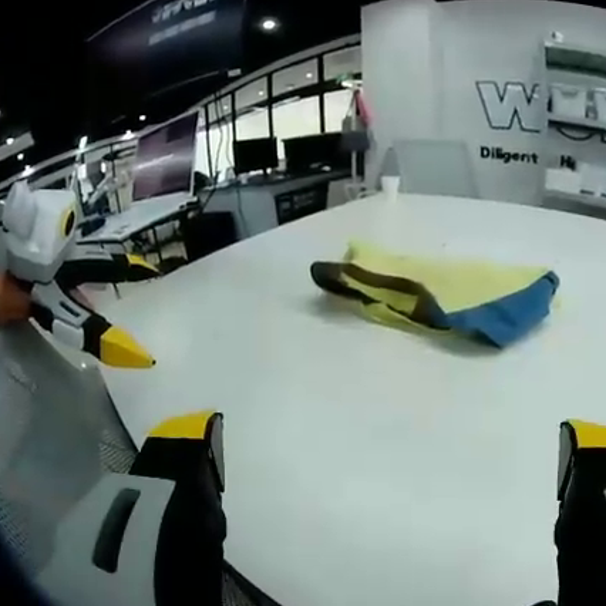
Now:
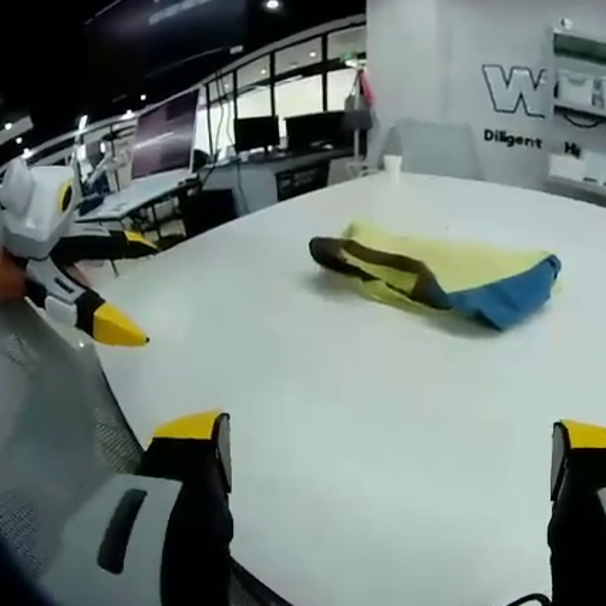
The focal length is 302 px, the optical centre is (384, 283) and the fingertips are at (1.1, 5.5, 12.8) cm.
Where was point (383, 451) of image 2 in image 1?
[383, 468]
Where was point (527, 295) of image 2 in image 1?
[525, 311]
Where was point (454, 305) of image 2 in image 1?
[454, 325]
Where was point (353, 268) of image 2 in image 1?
[354, 291]
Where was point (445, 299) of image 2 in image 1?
[445, 319]
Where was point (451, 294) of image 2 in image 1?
[450, 314]
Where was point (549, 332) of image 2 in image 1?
[548, 346]
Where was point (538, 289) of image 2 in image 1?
[536, 305]
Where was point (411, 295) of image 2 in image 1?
[412, 316]
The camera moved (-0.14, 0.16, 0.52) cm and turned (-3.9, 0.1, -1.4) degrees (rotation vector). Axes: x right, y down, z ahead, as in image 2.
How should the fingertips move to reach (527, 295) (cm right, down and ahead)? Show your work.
In image 1: (525, 311)
Lens distortion: small
With the camera's turn undone = (525, 311) rotated by (3.9, -0.1, 1.4) degrees = (523, 294)
Parallax in x = 523 − 527 = -4 px, too small to triangulate
Depth ≈ 31.6 cm
Right of the camera ≈ 16.1 cm
Down from the camera ≈ 1.3 cm
From the fingertips = (right, down, depth) − fingertips = (16.1, 1.3, 31.6) − (1.1, 5.5, 12.8) = (15.0, -4.2, 18.8) cm
Is that point where the fingertips would close? no
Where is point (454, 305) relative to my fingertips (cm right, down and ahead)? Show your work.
In image 1: (454, 325)
Lens distortion: small
With the camera's turn undone = (454, 325) rotated by (3.9, -0.1, 1.4) degrees = (452, 306)
Parallax in x = 452 − 454 = -2 px, too small to triangulate
Depth ≈ 30.0 cm
Right of the camera = (x − centre x) × depth / focal length = (454 − 384) × 30.0 / 302 = 7.0 cm
Down from the camera = (y − centre y) × depth / focal length = (305 − 283) × 30.0 / 302 = 2.2 cm
From the fingertips = (right, down, depth) − fingertips = (7.0, 2.2, 30.0) − (1.1, 5.5, 12.8) = (5.9, -3.3, 17.2) cm
Is that point where the fingertips would close? no
